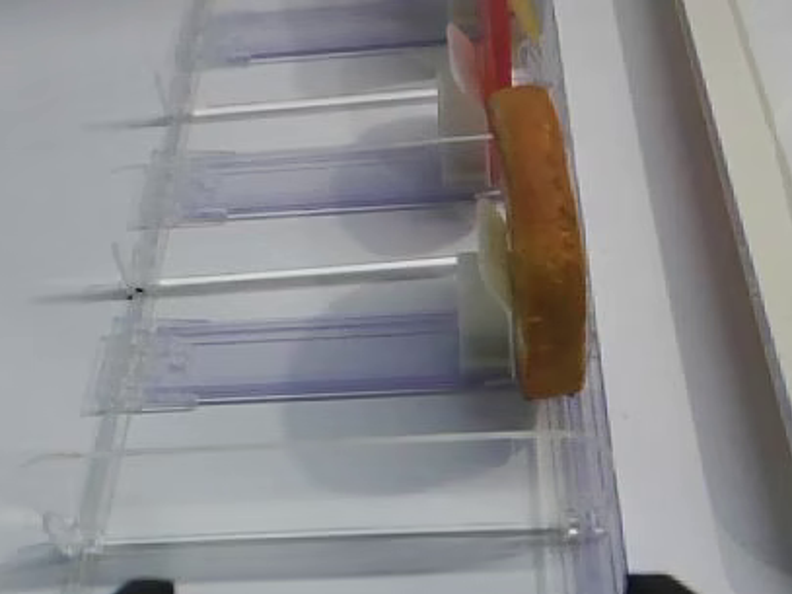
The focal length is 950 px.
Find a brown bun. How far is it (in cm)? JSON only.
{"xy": [543, 234], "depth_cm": 26.1}
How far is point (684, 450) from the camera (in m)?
0.32
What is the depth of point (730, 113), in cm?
41.1
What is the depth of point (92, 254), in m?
0.41
